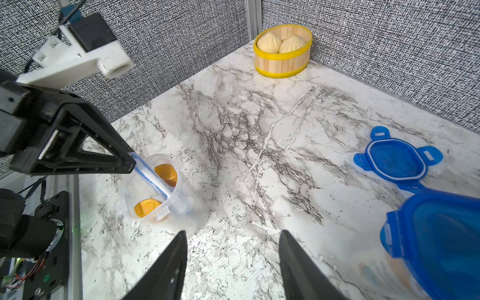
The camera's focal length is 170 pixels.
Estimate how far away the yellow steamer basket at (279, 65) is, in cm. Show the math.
True size ≈ 15.3 cm
Edges: (254, 51), (309, 51)
Size in the image = 309 − 254 = 55 px
Distance = focal length × true size / size in the image = 170 × 15.3 / 55 = 47.3 cm
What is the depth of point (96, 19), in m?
0.159
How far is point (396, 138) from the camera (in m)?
0.319
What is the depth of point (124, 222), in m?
0.341
